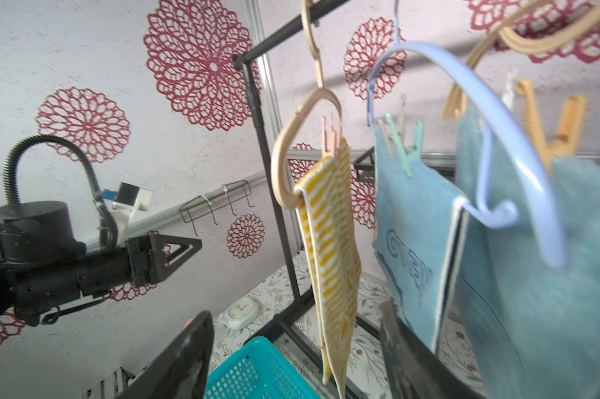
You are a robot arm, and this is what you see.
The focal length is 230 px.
Question: Side offset from my fingertips to the blue towel at 543,317?
[a] left 19 cm [b] right 19 cm
Answer: [b] right 19 cm

Question: How far in the gripper's pointing direction does the blue towel at 543,317 lie beyond the fingertips?
[a] 3 cm [b] 6 cm [c] 2 cm [d] 1 cm
Answer: [b] 6 cm

